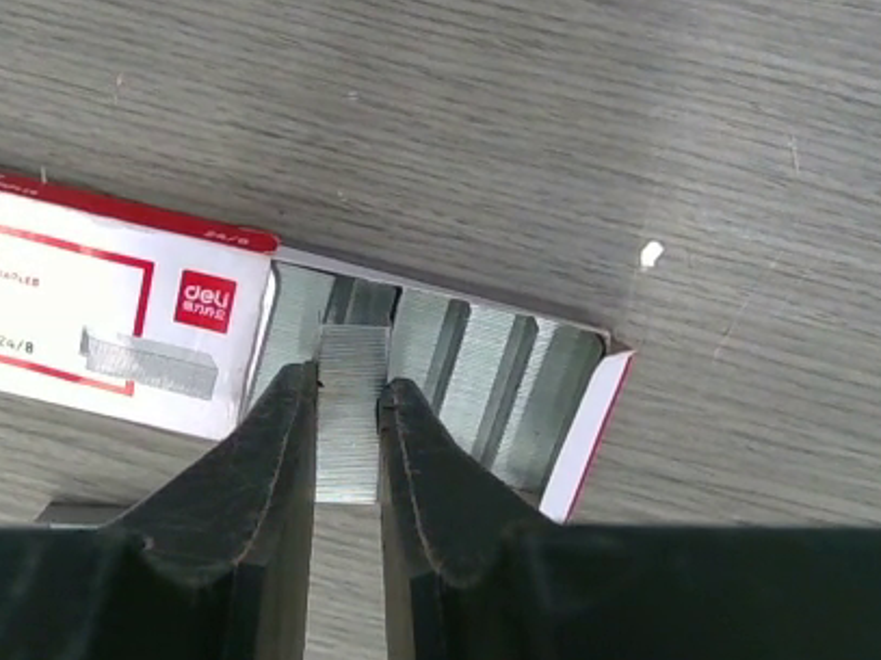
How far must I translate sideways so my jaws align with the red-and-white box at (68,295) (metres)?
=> 0.051 m to the left.
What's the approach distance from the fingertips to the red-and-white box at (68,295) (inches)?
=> 0.6 in.
